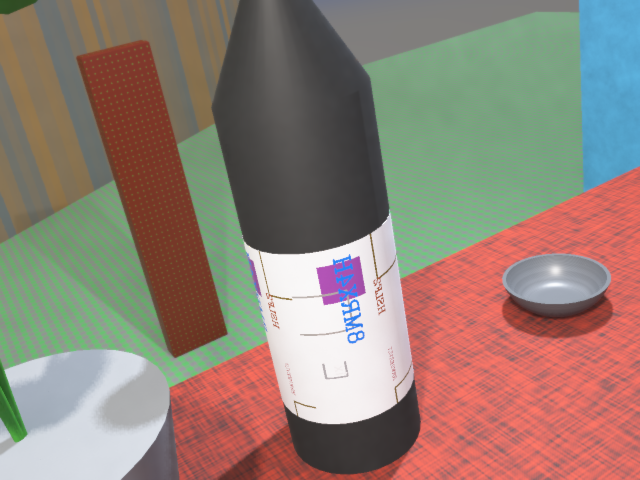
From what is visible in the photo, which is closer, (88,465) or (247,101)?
(88,465)

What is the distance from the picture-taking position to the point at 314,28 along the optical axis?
358mm

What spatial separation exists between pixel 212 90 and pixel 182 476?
4.312 m

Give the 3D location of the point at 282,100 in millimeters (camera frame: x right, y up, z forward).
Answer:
(-18, 68, 349)

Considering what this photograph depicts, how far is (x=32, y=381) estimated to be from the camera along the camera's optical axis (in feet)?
1.214

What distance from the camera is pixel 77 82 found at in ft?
11.867

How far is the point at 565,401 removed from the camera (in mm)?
471

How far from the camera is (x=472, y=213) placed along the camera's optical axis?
2.655 meters

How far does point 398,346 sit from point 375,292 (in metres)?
0.046

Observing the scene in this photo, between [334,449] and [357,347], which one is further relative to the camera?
[334,449]

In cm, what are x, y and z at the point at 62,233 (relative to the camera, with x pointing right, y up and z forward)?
(-117.2, 3.0, 324.5)

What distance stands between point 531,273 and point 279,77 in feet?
1.105

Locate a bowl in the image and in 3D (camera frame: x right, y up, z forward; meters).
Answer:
(556, 283), at (0.198, -0.036, 0.596)

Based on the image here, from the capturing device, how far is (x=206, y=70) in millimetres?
4527

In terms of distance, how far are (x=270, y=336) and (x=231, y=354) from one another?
167.4 centimetres

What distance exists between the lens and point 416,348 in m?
0.556

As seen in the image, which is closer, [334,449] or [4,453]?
[4,453]

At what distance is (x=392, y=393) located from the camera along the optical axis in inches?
16.99
